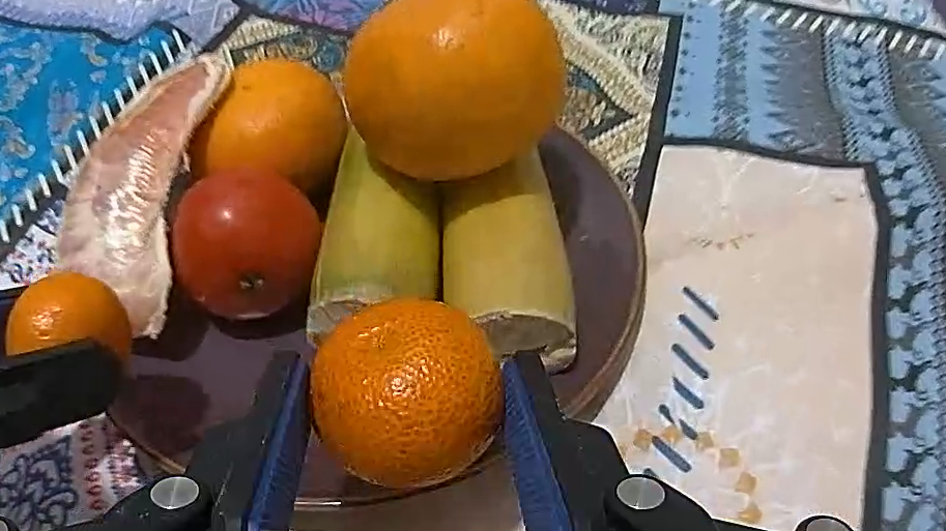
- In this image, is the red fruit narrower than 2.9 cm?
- No
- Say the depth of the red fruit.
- That's 18.3 cm.
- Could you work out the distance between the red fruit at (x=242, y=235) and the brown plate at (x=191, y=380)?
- roughly 5.0 cm
